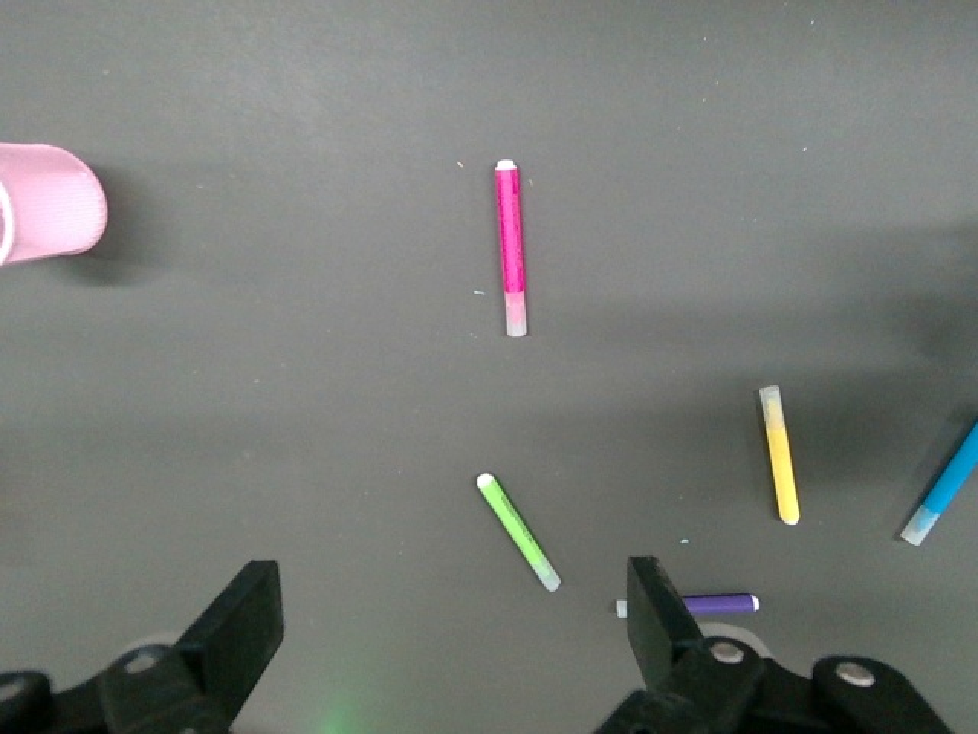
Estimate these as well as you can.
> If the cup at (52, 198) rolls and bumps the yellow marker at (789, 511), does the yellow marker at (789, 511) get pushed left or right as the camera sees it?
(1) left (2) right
2
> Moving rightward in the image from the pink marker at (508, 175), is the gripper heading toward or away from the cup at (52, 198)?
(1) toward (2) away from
2
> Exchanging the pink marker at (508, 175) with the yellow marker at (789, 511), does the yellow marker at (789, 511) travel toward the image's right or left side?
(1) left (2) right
1
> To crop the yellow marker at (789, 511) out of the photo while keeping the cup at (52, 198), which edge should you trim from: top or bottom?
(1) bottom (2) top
1
